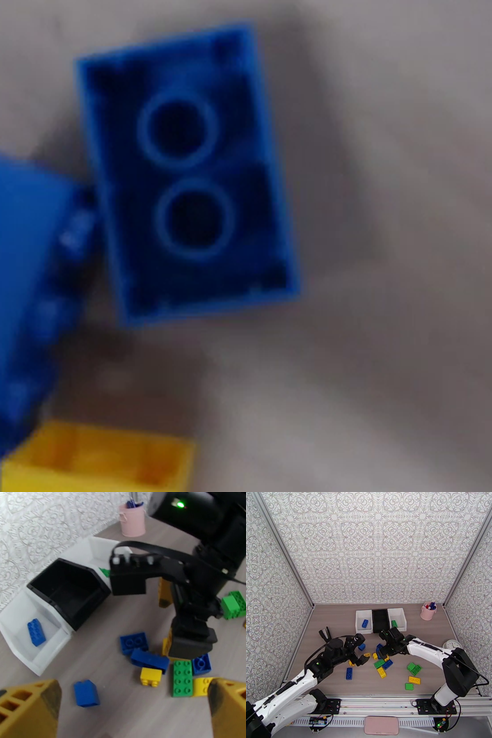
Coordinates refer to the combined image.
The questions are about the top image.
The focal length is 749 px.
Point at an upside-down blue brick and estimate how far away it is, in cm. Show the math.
Pixel: (189, 172)
Endpoints: (161, 40), (210, 310)
Span in the image = √((210 − 161)² + (310 − 40)²) = 274 px
True span ≈ 4.8 cm
Depth = focal length × true span ÷ span in the image = 749 × 4.8 ÷ 274 = 13.1 cm
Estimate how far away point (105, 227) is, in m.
0.132
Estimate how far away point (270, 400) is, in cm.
14.8
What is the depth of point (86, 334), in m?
0.152
